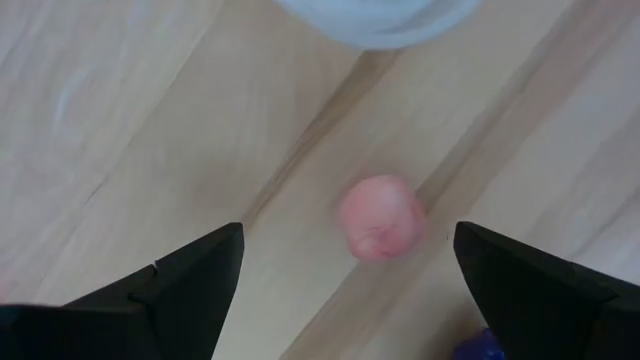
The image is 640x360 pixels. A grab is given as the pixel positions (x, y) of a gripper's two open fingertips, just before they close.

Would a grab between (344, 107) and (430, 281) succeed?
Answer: Yes

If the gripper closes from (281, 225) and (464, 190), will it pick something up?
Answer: Yes

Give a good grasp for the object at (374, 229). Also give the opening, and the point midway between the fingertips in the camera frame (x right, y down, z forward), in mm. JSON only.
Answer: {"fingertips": [[316, 250], [430, 167]], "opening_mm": 51, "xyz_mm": [18, 10, 117]}

